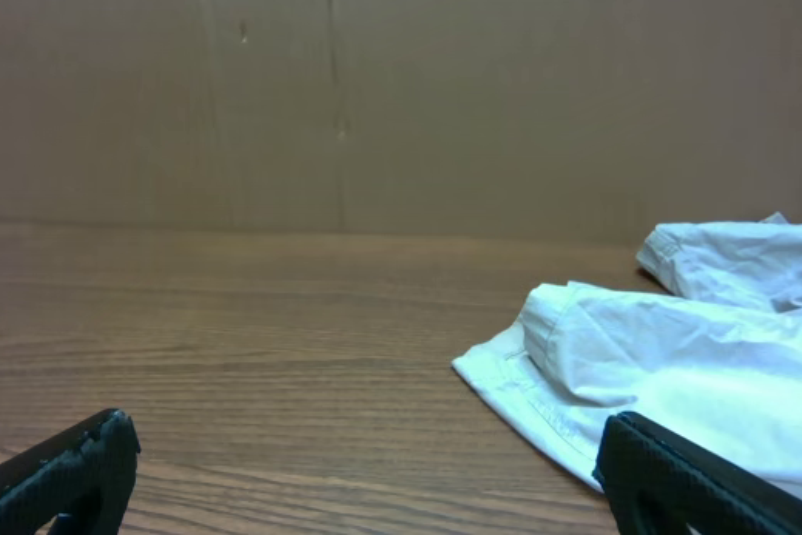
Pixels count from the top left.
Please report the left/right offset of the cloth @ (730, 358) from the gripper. 0.245 m to the right.
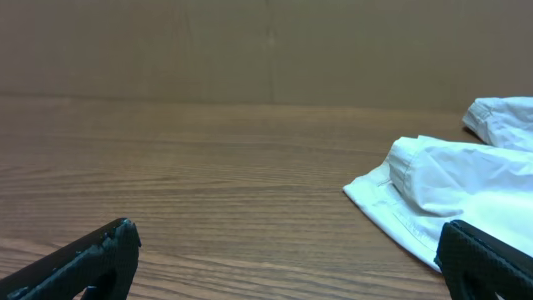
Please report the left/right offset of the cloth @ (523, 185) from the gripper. 0.245 m to the right.
